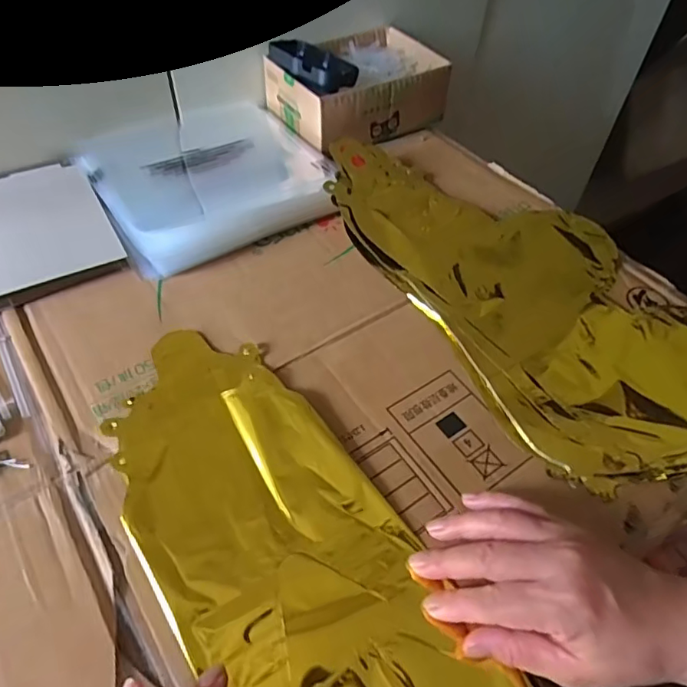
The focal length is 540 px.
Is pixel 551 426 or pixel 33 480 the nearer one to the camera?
pixel 33 480

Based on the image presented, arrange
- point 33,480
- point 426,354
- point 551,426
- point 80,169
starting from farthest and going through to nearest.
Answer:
point 80,169
point 426,354
point 551,426
point 33,480

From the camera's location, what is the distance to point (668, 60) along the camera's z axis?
1.357 meters

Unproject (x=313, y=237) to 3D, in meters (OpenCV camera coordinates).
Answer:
(-0.030, -0.105, 0.533)

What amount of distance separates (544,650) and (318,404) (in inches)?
8.21

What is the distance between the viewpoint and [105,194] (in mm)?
536

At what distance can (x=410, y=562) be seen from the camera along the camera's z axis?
334 mm

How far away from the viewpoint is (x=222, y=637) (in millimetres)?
306

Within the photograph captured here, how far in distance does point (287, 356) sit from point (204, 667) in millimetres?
221

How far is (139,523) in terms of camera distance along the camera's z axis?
1.107ft

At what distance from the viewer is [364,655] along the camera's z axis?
30.5 cm

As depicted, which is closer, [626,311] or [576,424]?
[576,424]

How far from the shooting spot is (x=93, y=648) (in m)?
0.301

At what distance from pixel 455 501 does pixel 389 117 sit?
1.505 ft

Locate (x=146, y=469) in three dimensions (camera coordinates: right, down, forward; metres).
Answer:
(-0.131, 0.084, 0.358)

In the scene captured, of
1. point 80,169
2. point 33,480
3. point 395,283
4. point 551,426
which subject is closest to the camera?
point 33,480

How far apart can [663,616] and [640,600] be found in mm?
13

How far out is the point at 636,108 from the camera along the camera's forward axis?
1.489 m

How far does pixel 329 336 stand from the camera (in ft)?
1.477

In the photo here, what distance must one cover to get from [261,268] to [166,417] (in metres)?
0.176

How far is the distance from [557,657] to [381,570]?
0.345ft

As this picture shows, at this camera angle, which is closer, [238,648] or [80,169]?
[238,648]

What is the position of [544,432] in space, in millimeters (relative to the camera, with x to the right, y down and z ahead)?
(148, 66, 397)
